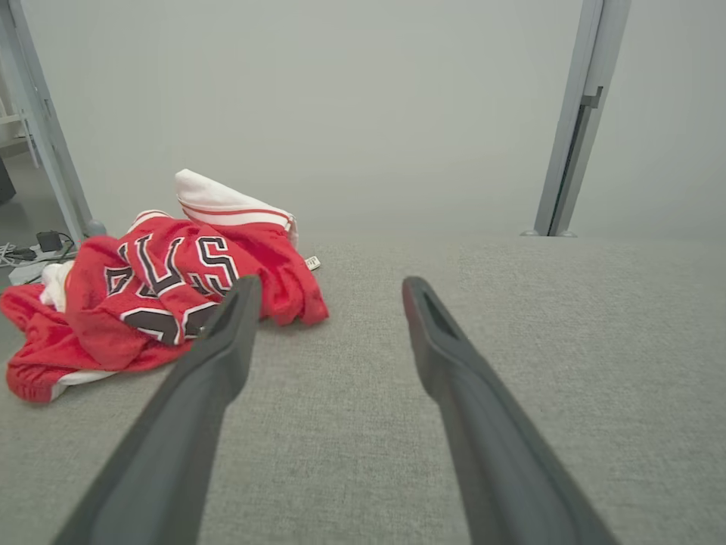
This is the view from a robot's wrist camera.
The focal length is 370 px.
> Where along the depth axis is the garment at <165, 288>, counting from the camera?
25.5 cm
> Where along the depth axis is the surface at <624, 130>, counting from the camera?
63.8 cm
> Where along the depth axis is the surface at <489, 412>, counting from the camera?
6.8 cm
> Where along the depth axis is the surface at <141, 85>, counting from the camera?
68.3 cm
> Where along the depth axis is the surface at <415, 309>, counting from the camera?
9.3 cm
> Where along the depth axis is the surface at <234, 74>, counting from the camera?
65.7 cm
